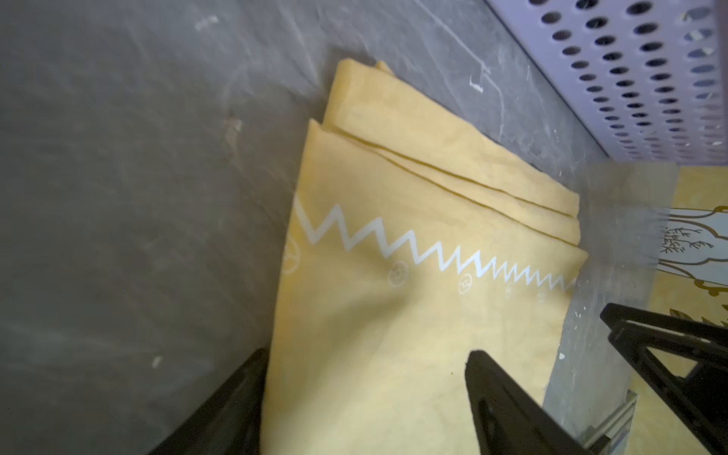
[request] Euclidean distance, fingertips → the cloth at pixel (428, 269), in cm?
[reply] roughly 4.8cm
